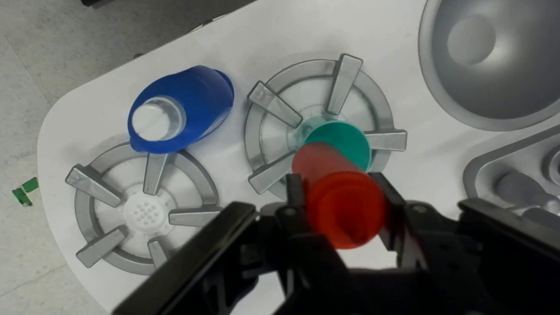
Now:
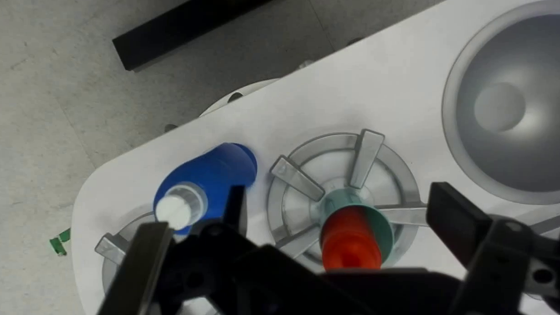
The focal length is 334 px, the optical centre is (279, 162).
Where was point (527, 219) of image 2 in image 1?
[489, 146]
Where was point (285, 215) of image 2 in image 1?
[263, 144]
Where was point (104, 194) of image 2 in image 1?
[71, 124]
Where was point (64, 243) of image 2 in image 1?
[28, 193]
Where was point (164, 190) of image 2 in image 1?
[140, 103]
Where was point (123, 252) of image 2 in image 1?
[97, 183]
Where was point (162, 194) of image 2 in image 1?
[138, 105]
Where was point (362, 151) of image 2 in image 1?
[340, 75]
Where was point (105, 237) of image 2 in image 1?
[75, 167]
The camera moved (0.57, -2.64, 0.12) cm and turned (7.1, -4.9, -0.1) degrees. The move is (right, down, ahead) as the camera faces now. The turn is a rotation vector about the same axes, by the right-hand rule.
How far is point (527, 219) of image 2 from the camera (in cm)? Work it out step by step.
In image 1: (489, 146)
Lens distortion: small
Without the rotation = (489, 146) rotated by (-7.1, 4.9, 0.1) degrees = (532, 188)
Parallax in y = 188 - 219 = -31 px
Pixels from centre = 188 - 162 = 26 px
Depth = (focal length * move down - pixels from centre * move ahead) / parallax = (334 * (-2.64) - 26 * 0.12) / (-31) = (-881.76 - 3.12) / (-31) = -884.88 / (-31) = 28.5 cm
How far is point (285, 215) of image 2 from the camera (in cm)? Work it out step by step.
In image 1: (263, 144)
Lens distortion: small
Without the rotation = (263, 144) rotated by (-7.1, 4.9, 0.1) degrees = (292, 185)
Parallax in y = 185 - 215 = -30 px
Pixels from centre = 185 - 162 = 23 px
Depth = (focal length * move down - pixels from centre * move ahead) / parallax = (334 * (-2.64) - 23 * 0.12) / (-30) = (-881.76 - 2.76) / (-30) = -884.52 / (-30) = 29.5 cm
